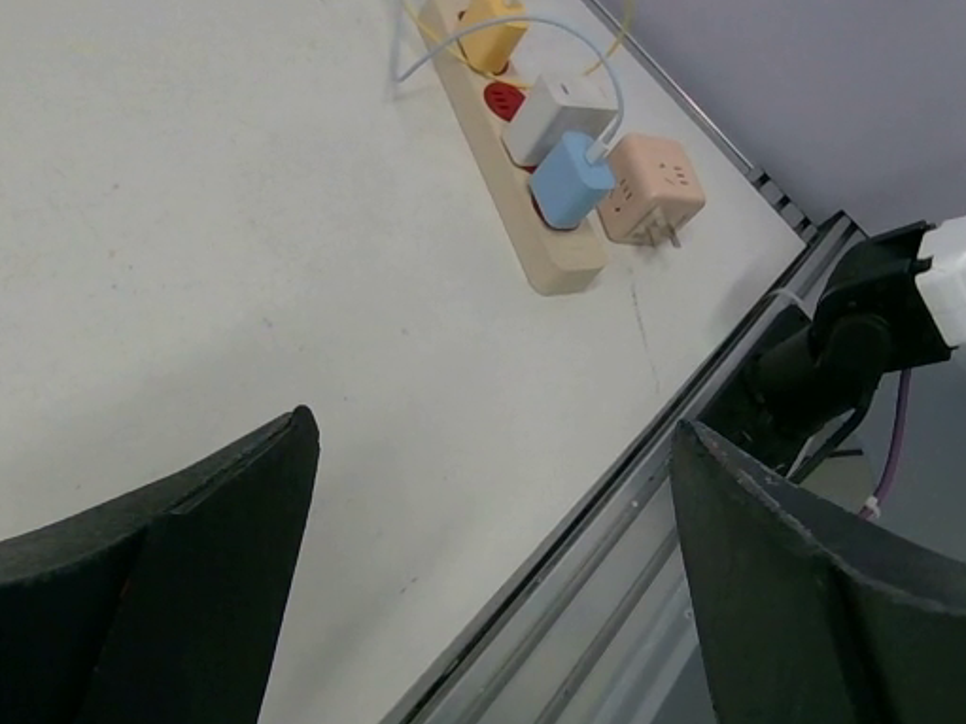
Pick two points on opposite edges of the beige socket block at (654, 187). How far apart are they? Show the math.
Real span ≈ 7.5 cm
Opposite edges: (643, 243), (664, 139)
Apparent span = √((664 - 643)² + (243 - 139)²) = 106 px
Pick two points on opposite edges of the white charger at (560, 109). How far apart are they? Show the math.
Real span ≈ 7.0 cm
Opposite edges: (503, 137), (602, 89)
Apparent span = √((602 - 503)² + (137 - 89)²) = 110 px
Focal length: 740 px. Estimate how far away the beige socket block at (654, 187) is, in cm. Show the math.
Depth = focal length · real span / apparent span = 740 · 7.5 / 106 = 52.4 cm
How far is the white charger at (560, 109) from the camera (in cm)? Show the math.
Depth = focal length · real span / apparent span = 740 · 7.0 / 110 = 47.1 cm
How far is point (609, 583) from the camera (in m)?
0.404
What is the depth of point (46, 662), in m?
0.065
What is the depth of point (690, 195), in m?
0.520
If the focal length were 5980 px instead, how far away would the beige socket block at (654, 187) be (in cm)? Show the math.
Depth = focal length · real span / apparent span = 5980 · 7.5 / 106 = 423.1 cm
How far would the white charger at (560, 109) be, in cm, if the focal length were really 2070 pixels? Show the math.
Depth = focal length · real span / apparent span = 2070 · 7.0 / 110 = 131.7 cm
